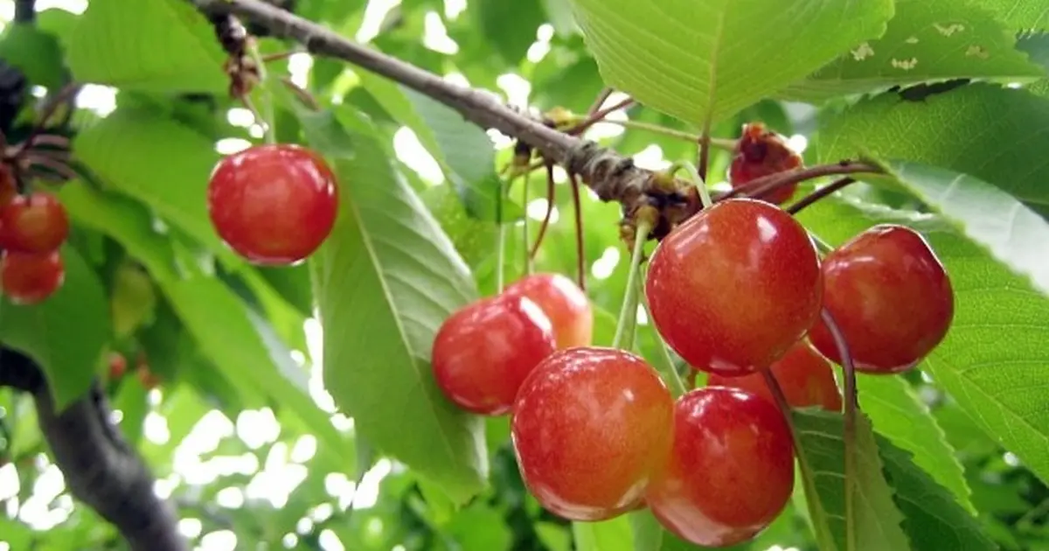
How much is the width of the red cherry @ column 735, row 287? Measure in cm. 2.2 centimetres
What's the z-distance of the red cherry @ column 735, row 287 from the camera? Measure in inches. 8.4 inches
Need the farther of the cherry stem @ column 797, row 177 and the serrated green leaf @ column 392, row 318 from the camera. the serrated green leaf
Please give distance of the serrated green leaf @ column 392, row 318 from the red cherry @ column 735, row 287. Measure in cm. 9.7 centimetres
